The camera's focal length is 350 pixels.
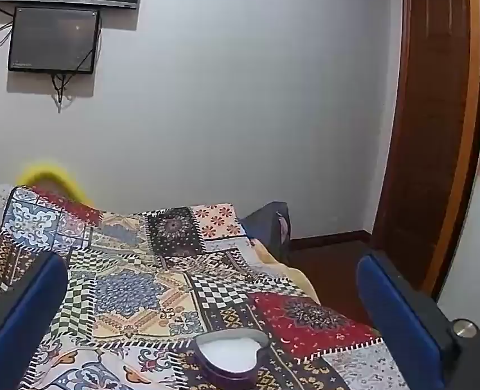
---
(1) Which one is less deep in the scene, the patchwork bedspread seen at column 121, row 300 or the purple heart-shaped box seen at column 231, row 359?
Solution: The purple heart-shaped box
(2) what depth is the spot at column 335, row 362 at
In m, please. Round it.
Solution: 0.42 m
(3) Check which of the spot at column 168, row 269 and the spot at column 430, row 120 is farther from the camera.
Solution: The spot at column 430, row 120
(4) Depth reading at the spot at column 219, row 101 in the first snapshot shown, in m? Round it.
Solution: 1.68 m
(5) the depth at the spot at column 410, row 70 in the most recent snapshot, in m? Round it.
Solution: 1.97 m
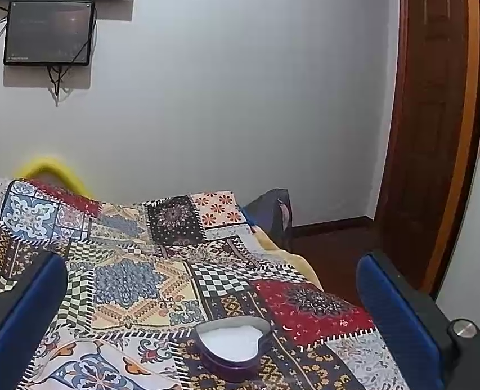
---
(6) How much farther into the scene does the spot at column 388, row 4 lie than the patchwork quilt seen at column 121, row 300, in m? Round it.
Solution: 1.47 m
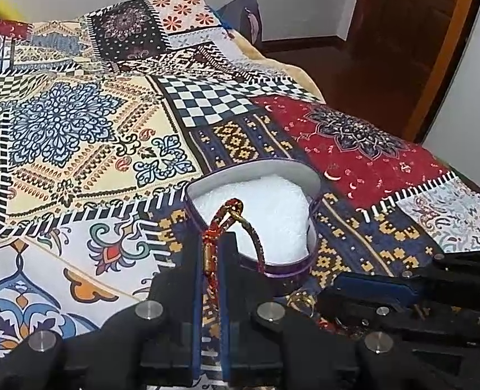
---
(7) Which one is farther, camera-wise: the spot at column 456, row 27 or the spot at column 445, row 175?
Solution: The spot at column 456, row 27
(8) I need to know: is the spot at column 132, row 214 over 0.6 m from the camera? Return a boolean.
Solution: False
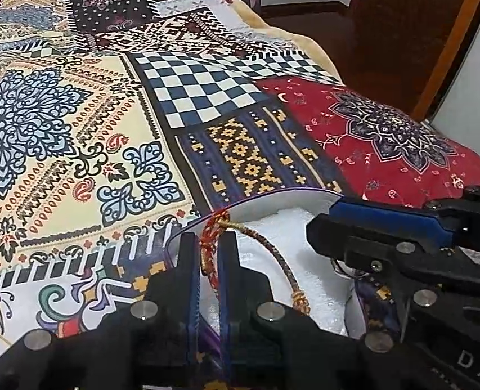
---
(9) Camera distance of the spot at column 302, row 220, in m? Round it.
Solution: 0.18 m
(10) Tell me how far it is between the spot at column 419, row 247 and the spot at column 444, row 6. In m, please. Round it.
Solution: 1.77 m
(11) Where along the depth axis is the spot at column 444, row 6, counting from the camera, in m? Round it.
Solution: 1.29 m
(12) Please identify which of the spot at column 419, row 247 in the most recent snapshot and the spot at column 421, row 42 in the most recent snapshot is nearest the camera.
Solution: The spot at column 419, row 247 in the most recent snapshot
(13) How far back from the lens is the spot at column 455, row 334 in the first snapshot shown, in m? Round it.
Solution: 0.07 m
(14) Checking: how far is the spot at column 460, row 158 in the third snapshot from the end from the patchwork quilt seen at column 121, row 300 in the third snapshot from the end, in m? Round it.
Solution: 1.20 m
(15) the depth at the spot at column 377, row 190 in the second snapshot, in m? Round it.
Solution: 2.34 m
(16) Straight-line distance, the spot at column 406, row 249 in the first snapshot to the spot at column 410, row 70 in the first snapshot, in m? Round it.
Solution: 1.16 m
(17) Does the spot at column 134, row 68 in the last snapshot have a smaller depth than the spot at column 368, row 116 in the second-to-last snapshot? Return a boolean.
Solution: True
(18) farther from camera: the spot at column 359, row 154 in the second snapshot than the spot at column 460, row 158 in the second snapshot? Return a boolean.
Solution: True
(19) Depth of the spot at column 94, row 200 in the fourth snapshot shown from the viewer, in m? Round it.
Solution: 0.20 m
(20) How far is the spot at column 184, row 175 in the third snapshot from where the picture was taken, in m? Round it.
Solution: 0.29 m
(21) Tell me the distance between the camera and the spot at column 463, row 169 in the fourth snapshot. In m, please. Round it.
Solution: 0.25 m
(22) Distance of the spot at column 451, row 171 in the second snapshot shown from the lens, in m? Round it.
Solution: 1.73 m
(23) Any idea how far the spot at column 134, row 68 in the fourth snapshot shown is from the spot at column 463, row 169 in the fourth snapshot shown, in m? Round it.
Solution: 0.29 m
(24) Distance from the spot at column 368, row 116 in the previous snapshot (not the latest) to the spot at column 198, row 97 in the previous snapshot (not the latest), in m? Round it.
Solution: 1.46 m
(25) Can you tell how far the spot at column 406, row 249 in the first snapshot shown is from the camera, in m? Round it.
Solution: 2.06 m
